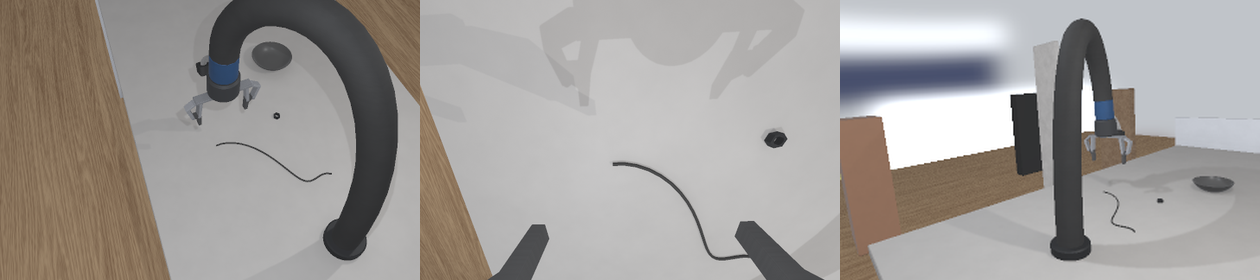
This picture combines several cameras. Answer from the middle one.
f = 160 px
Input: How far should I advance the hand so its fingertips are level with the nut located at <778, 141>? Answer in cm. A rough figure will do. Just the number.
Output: 11
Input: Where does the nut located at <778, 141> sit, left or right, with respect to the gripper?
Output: right
